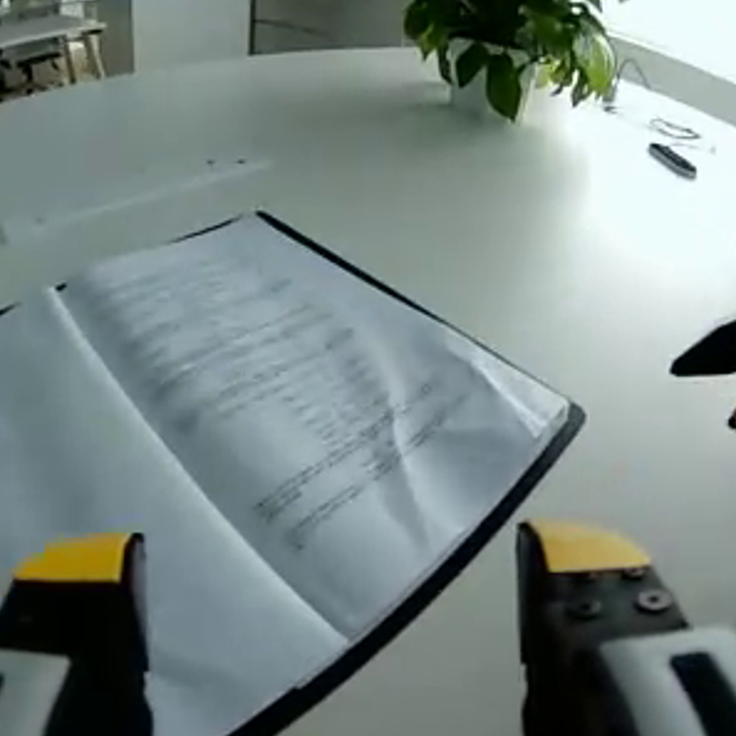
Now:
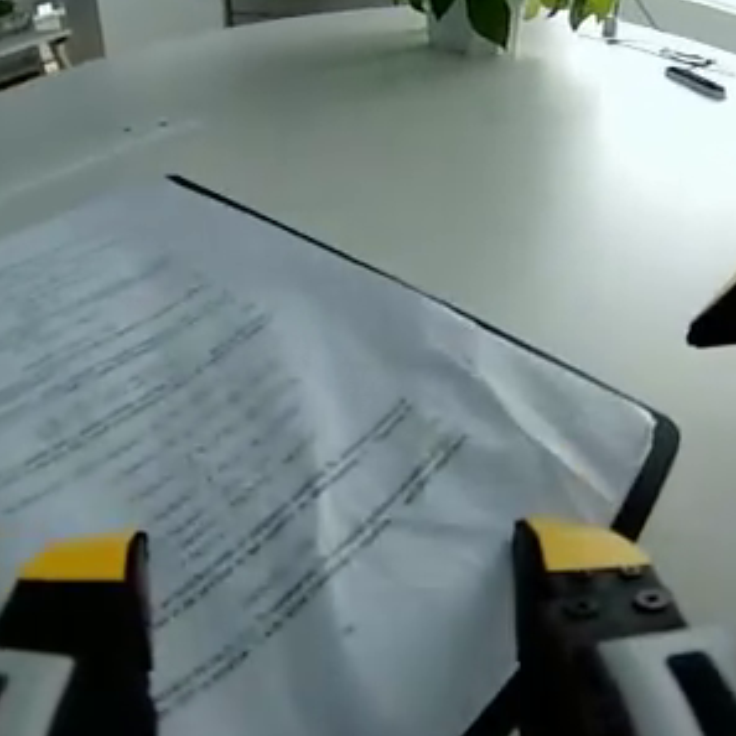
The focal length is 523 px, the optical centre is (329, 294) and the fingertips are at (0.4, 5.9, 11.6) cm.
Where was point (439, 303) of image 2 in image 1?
[461, 334]
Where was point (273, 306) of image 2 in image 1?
[361, 322]
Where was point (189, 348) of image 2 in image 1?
[311, 341]
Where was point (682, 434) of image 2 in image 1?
[587, 417]
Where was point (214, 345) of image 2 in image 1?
[328, 341]
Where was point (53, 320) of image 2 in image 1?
[211, 314]
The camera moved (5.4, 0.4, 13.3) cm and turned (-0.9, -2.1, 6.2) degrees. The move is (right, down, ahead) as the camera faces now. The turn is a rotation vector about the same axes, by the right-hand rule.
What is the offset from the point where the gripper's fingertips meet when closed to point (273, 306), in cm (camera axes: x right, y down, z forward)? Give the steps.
Same point in image 1: (361, 322)
Lens distortion: small
Without the rotation = (361, 322) rotated by (0.9, 2.1, -6.2) degrees = (383, 309)
Disparity in x = 383 - 273 = 110 px
Pixels from centre = 383 - 329 = 54 px
Depth = (focal length * move right - pixels from centre * move ahead) / disparity = (523 * 5.4 - 54 * 13.3) / 110 = (2824.2 - 718.2) / 110 = 2106 / 110 = 19.1 cm
Right of the camera = (x - centre x) * depth / focal length = (273 - 329) * 19.1 / 523 = -2.0 cm
Down from the camera = (y - centre y) * depth / focal length = (306 - 294) * 19.1 / 523 = 0.4 cm
From the fingertips = (right, down, depth) - fingertips = (-2.0, 0.4, 19.1) - (0.4, 5.9, 11.6) = (-2.4, -5.5, 7.5) cm
Between the fingers? no
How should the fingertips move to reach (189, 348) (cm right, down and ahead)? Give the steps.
Same point in image 1: (311, 341)
Lens distortion: small
Without the rotation = (311, 341) rotated by (0.9, 2.1, -6.2) degrees = (335, 333)
Disparity in x = 335 - 189 = 146 px
Pixels from centre = 335 - 329 = 6 px
Depth = (focal length * move right - pixels from centre * move ahead) / disparity = (523 * 5.4 - 6 * 13.3) / 146 = (2824.2 - 79.8) / 146 = 2744.4 / 146 = 18.8 cm
Right of the camera: about -5.2 cm
Down from the camera: about 2.0 cm
From the fingertips = (right, down, depth) - fingertips = (-5.2, 2.0, 18.8) - (0.4, 5.9, 11.6) = (-5.6, -3.9, 7.2) cm
Between the fingers? no
